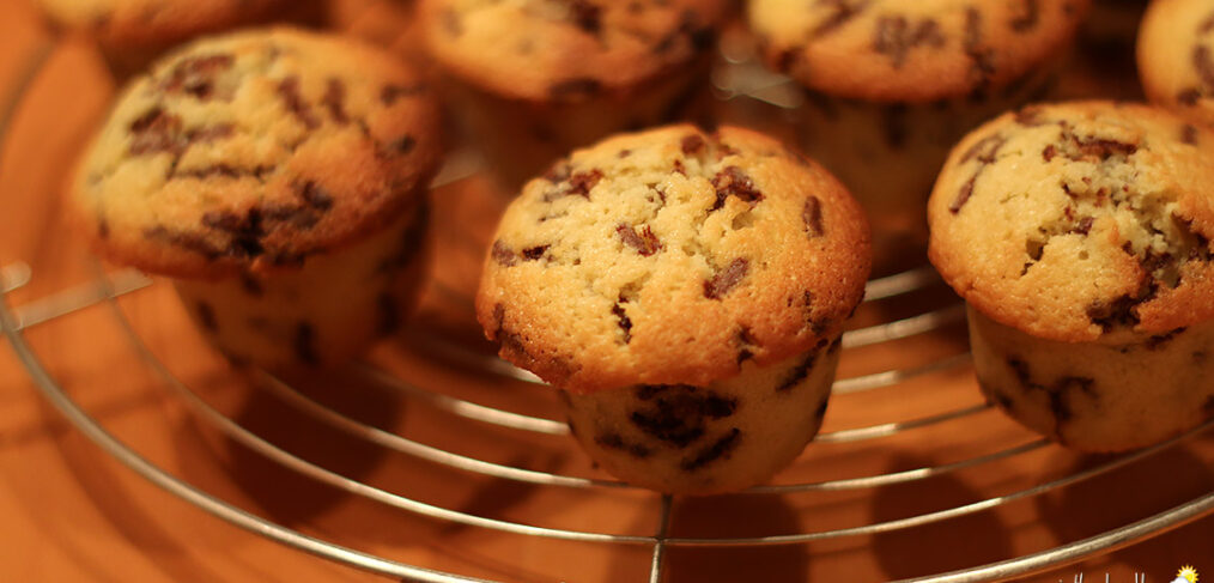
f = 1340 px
* **the chocolate chunk near x=679, y=412 major axis length (cm):** 1.9
* **the chocolate chip muffin near x=680, y=301 width across (cm):** 6.5
* **d(the chocolate chip muffin near x=680, y=301, the chocolate chunk near x=679, y=412) (cm):** 2.1
* **the chocolate chunk near x=679, y=412 observed depth (cm):** 23.6
